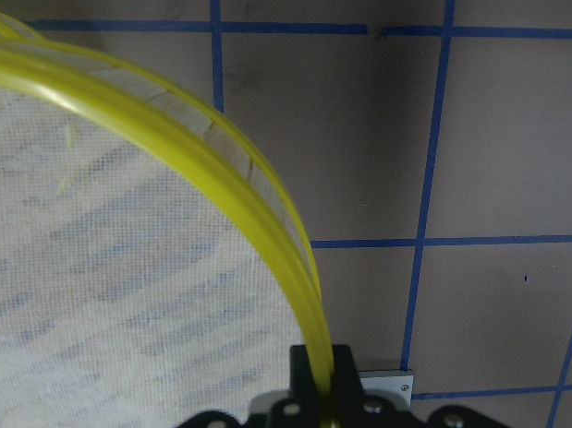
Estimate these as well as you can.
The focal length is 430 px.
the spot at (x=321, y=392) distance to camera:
5.1 in
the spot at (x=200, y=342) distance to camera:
6.3 in
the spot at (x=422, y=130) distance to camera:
18.6 in
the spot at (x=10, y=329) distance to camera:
6.3 in
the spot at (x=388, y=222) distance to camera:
20.0 in
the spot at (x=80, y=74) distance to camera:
3.9 in
